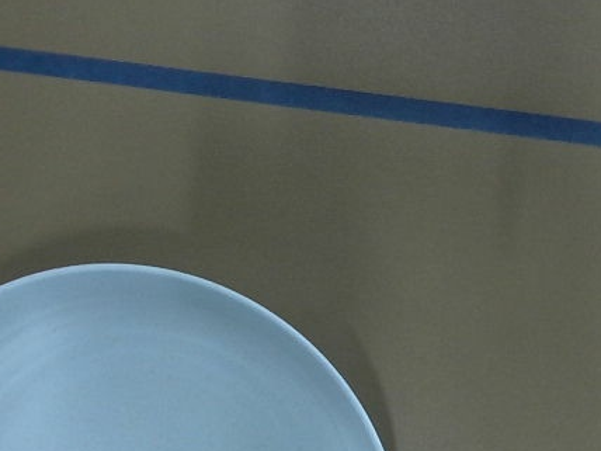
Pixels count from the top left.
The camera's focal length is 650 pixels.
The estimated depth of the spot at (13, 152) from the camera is 28.7 centimetres.
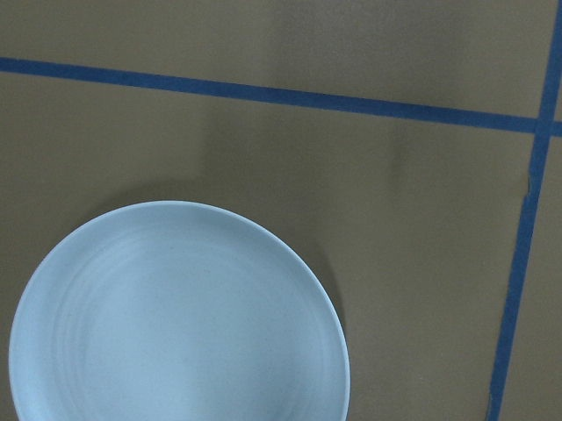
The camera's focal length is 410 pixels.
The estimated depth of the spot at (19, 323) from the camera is 27.3 centimetres.
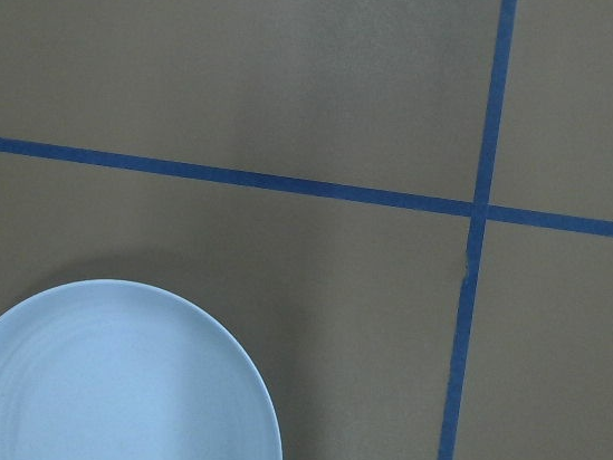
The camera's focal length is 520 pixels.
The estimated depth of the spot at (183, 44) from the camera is 35.8 centimetres.
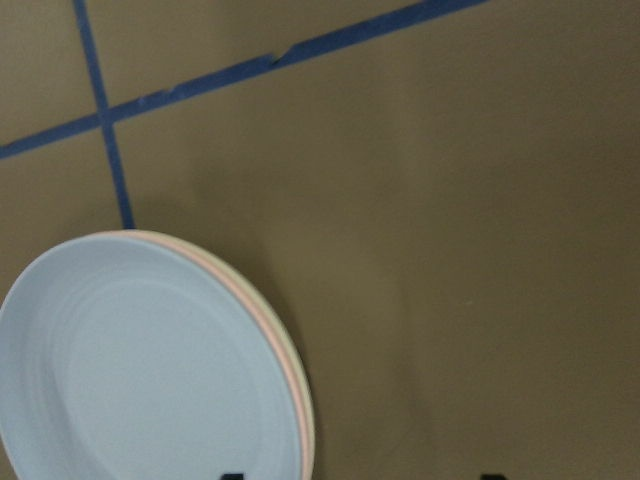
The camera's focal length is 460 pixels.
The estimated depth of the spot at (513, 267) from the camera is 24.6 centimetres.
